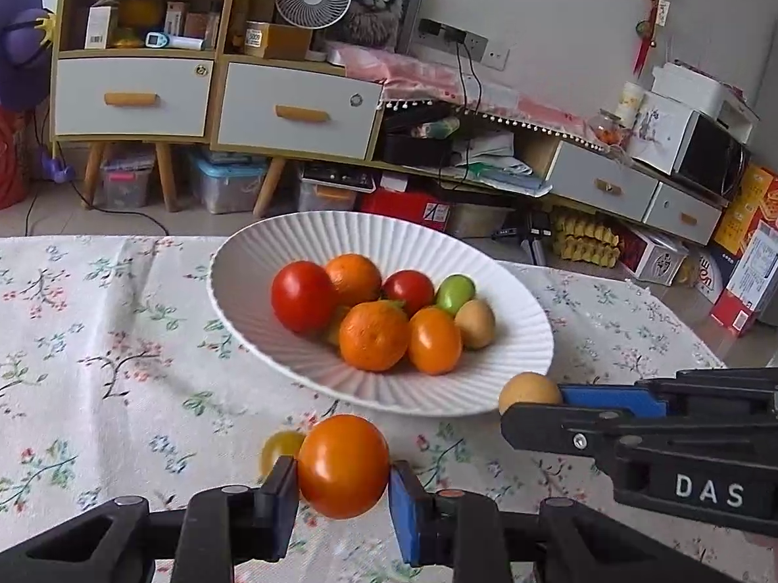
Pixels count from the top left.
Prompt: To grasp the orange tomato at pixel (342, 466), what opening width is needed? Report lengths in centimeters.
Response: I'd estimate 2.7 cm.

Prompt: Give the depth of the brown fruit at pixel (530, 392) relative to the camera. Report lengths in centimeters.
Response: Around 18.0 cm.

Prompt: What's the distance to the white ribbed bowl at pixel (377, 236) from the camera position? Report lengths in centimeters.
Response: Approximately 35.7 cm.

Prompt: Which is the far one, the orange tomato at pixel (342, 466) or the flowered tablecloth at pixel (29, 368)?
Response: It's the flowered tablecloth.

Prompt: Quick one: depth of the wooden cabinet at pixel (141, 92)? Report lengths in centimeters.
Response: It's about 88.1 cm away.

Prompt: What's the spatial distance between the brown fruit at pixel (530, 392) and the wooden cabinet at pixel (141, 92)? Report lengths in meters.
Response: My estimate is 1.044 m.

